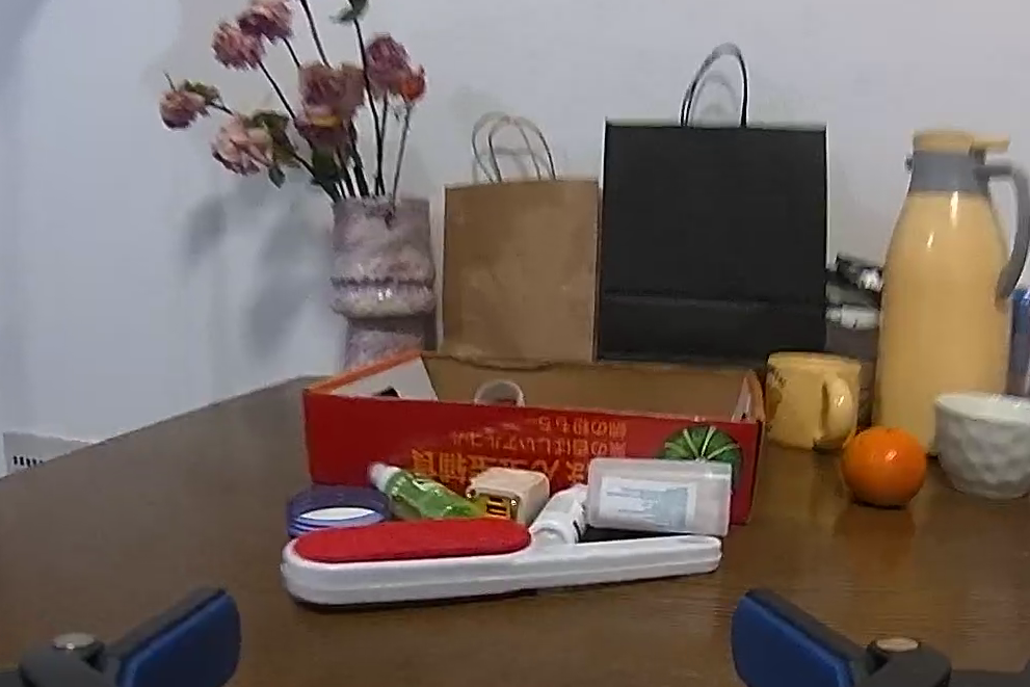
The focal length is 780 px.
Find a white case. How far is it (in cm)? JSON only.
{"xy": [658, 494], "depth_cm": 43.6}
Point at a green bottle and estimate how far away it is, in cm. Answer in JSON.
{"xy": [424, 494], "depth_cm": 46.9}
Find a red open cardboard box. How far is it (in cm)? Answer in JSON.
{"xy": [540, 437], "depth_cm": 52.2}
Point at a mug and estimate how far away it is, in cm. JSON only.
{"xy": [811, 395], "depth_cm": 67.8}
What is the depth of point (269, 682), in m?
0.31
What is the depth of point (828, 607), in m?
0.37
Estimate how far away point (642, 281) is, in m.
0.84
